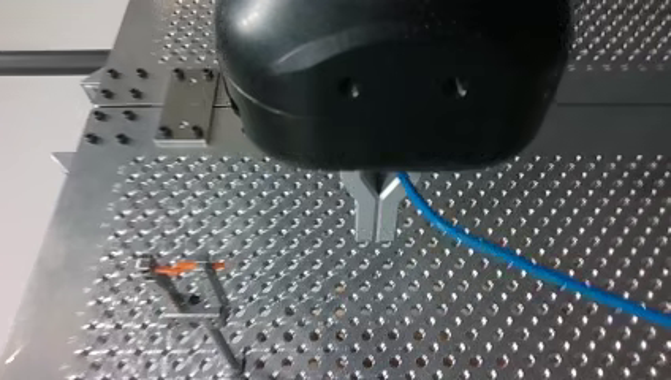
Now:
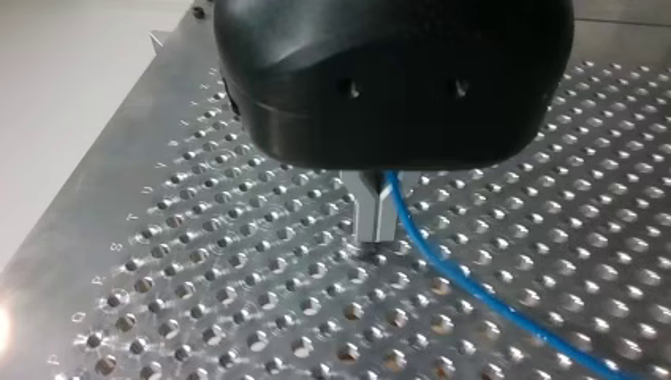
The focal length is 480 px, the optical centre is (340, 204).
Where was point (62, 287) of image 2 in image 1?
out of view
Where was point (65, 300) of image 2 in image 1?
out of view
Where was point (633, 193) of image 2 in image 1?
[425, 288]
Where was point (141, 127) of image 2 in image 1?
[59, 276]
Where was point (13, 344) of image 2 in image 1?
out of view
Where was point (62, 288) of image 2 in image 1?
out of view
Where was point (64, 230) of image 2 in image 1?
out of view
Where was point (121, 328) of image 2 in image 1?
out of view
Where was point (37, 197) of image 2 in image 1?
out of view
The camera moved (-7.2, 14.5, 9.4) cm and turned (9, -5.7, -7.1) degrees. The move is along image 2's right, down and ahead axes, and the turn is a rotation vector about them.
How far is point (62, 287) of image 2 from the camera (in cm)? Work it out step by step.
In image 1: out of view, so can't triangulate
Depth ≈ 23.0 cm
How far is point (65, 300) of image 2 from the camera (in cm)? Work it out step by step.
In image 1: out of view, so can't triangulate
Depth ≈ 22.5 cm
